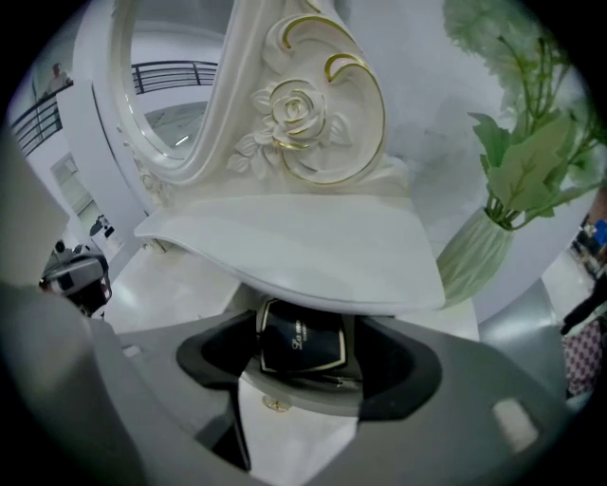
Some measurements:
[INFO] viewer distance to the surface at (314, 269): 0.104 m
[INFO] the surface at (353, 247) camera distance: 0.113 m
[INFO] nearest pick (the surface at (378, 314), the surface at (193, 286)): the surface at (378, 314)
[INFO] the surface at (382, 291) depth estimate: 0.082 m
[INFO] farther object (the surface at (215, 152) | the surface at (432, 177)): the surface at (215, 152)
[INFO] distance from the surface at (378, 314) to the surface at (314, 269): 0.053 m
